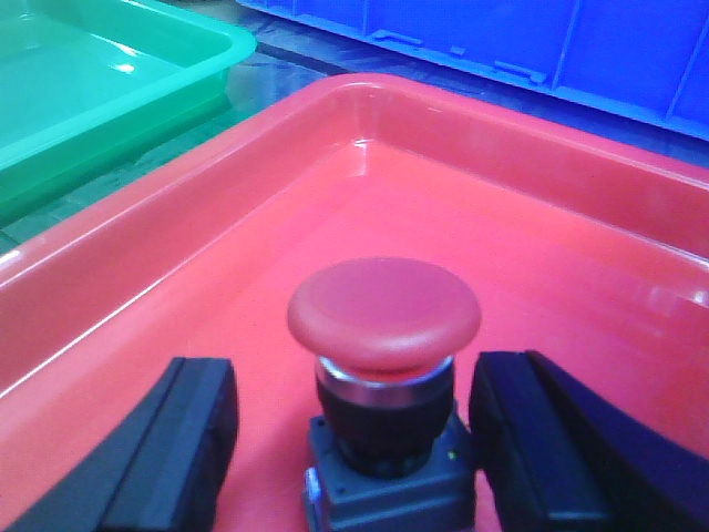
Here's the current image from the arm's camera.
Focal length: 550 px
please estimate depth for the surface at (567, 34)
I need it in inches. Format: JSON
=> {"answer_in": 12.1}
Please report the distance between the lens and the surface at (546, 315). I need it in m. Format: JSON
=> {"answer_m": 0.203}
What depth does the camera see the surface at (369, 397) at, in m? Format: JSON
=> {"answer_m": 0.097}
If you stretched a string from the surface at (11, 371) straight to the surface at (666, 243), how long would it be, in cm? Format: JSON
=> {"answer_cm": 24.8}
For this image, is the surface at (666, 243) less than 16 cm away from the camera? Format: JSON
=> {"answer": false}
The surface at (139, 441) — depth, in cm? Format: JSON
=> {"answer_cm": 8.6}
